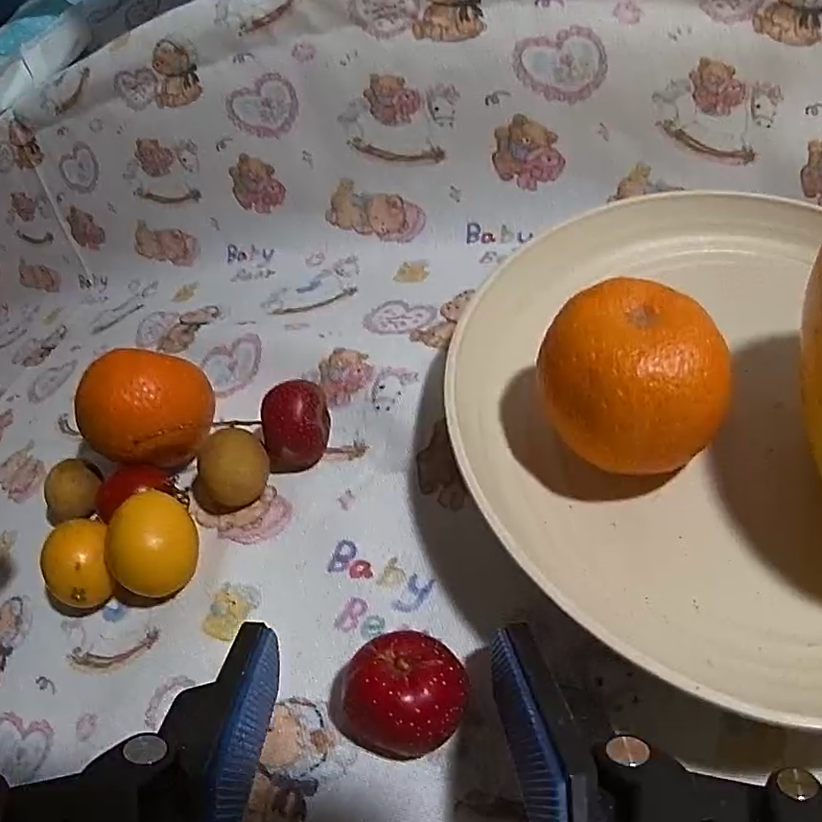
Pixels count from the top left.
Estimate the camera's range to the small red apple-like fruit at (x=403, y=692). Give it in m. About 0.114m.
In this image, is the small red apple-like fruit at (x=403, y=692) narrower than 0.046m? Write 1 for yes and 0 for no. 1
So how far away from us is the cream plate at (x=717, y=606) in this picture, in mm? About 118mm.
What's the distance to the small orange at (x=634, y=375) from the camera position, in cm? About 12.0cm.
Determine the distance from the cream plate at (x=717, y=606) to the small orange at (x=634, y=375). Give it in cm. About 5.7cm.
